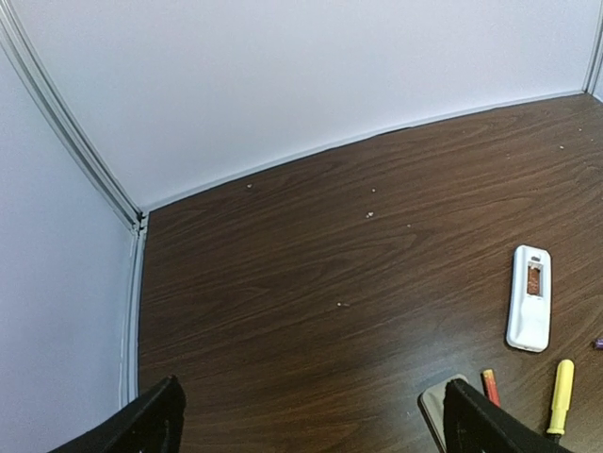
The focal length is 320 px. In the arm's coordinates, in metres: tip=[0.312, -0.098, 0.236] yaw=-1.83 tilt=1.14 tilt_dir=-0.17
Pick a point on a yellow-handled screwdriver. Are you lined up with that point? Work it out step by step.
Yellow-handled screwdriver: at (563, 381)
Going straight down, the gripper lands at: (356, 440)
Error right in the image ≈ 0.222 m
Error up in the image ≈ 0.017 m
Image right, in the arm's axes = (cos(yaw), sin(yaw)) = (cos(-1.83), sin(-1.83)) = (-0.256, -0.967)
Image up, in the arm's axes = (-sin(yaw), cos(yaw)) = (0.967, -0.256)
Move = error right · image right + error up · image up = 0.222 · (-0.256, -0.967) + 0.017 · (0.967, -0.256) = (-0.040, -0.219) m
Goal = tip + move = (0.312, -0.098) + (-0.040, -0.219) = (0.272, -0.317) m
Distance to move = √((-0.040)² + (-0.219)²) = 0.223 m
Lined up (within 0.02 m)? 0.223 ≥ 0.02, so no
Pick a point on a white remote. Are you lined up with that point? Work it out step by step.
White remote: at (529, 329)
Going straight down, the gripper lands at: (356, 440)
Error right in the image ≈ 0.193 m
Error up in the image ≈ 0.082 m
Image right, in the arm's axes = (cos(yaw), sin(yaw)) = (cos(-1.83), sin(-1.83)) = (-0.256, -0.967)
Image up, in the arm's axes = (-sin(yaw), cos(yaw)) = (0.967, -0.256)
Move = error right · image right + error up · image up = 0.193 · (-0.256, -0.967) + 0.082 · (0.967, -0.256) = (0.030, -0.208) m
Goal = tip + move = (0.312, -0.098) + (0.030, -0.208) = (0.342, -0.306) m
Distance to move = √(0.030² + (-0.208)²) = 0.210 m
Lined up (within 0.02 m)? 0.210 ≥ 0.02, so no
